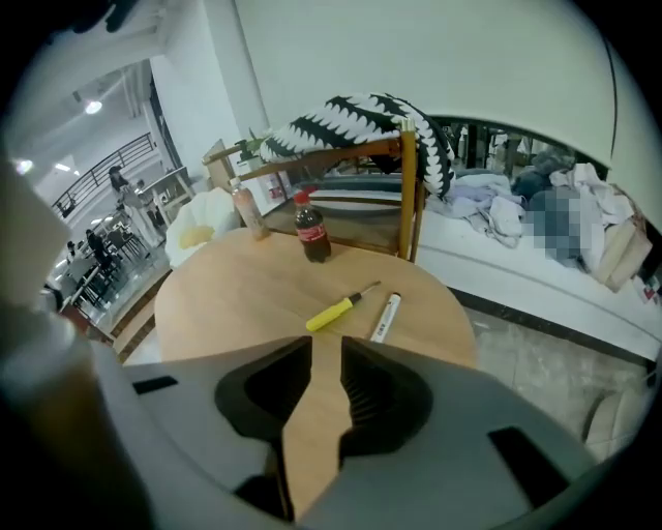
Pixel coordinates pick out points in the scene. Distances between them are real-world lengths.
Measured point to point, the spot at (236, 282) and the spot at (273, 222) are 364 millimetres apart.
Given the spot at (218, 182) and the spot at (278, 271), the farther one from the lens is the spot at (218, 182).
The spot at (226, 231) lies at roughly 1162 millimetres from the camera.
Taking depth into account, the spot at (278, 271) and the spot at (270, 147) are 288 millimetres apart.
